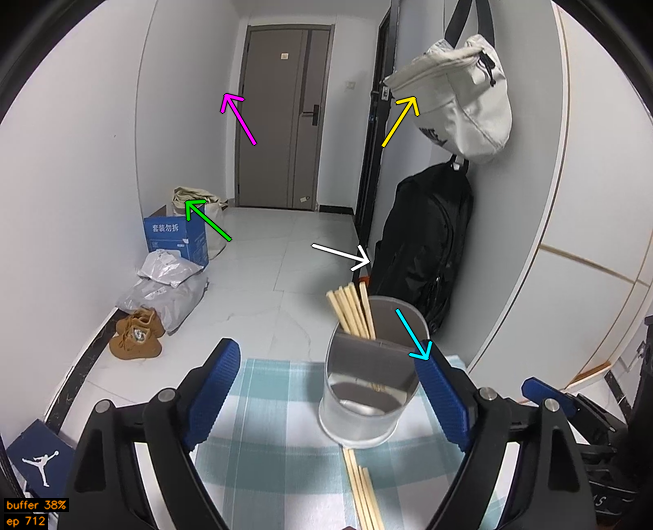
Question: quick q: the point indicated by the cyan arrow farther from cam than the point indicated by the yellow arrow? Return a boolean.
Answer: False

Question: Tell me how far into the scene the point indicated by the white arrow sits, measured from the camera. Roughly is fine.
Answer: Around 1543 mm.

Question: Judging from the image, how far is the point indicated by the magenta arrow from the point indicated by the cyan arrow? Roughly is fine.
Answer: Around 2584 mm.

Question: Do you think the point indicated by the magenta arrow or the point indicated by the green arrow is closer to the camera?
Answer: The point indicated by the green arrow.

